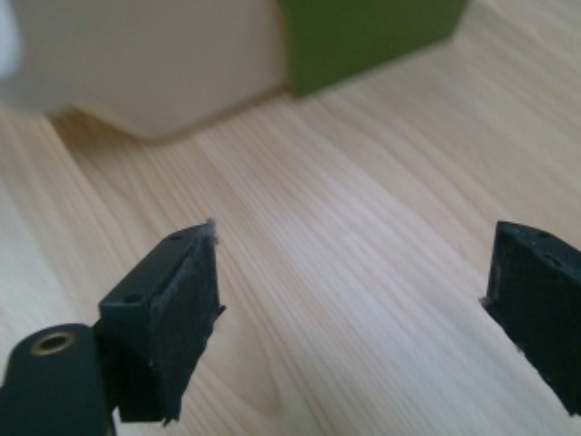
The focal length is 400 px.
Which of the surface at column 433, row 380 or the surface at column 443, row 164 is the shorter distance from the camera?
The surface at column 433, row 380 is closer to the camera.
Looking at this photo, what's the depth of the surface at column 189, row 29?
Maybe 6.1 in.
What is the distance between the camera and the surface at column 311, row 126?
Close to 8.0 in.
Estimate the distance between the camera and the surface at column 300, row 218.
6.7 in.
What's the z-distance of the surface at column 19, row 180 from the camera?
The camera is 6.8 in from the surface at column 19, row 180.
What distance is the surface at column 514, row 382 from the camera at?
Approximately 5.5 in.
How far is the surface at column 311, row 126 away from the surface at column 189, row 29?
About 2.9 in, straight-line.
